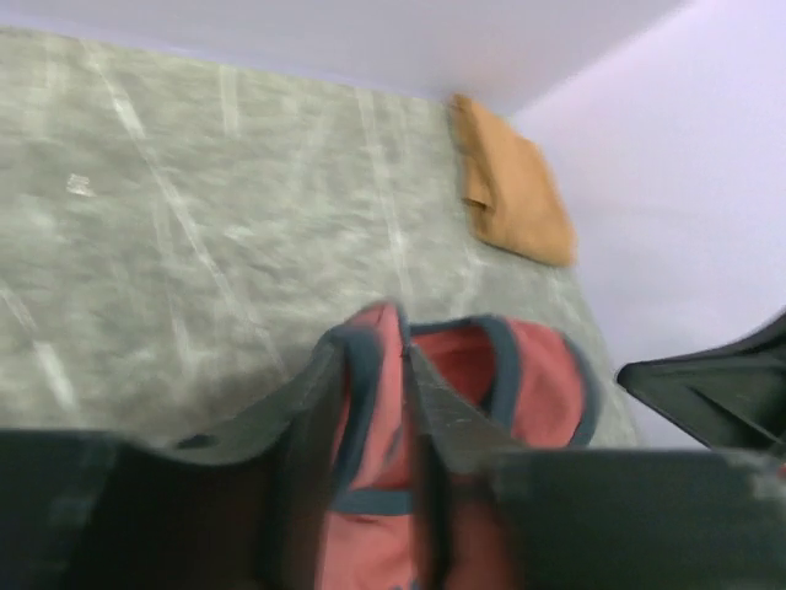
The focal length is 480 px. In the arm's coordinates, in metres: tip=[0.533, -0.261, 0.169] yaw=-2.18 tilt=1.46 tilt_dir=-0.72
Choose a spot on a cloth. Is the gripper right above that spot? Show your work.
Cloth: pixel (511, 197)
Going straight down, the gripper lands at: (358, 361)
Offset right in the image ≈ 0.287 m
Offset up in the image ≈ 0.316 m
Image right, in the arm's axes = (cos(yaw), sin(yaw)) = (cos(-2.18), sin(-2.18)) = (-0.572, -0.820)
Image up, in the arm's axes = (-sin(yaw), cos(yaw)) = (0.820, -0.572)
Move = offset right × image right + offset up × image up = 0.287 × (-0.572, -0.820) + 0.316 × (0.820, -0.572) = (0.095, -0.416) m
Goal = tip + move = (0.533, -0.261) + (0.095, -0.416) = (0.628, -0.677) m
Distance to move = √(0.095² + (-0.416)²) = 0.427 m
Lined up (within 0.02 m)? 0.427 ≥ 0.02, so no
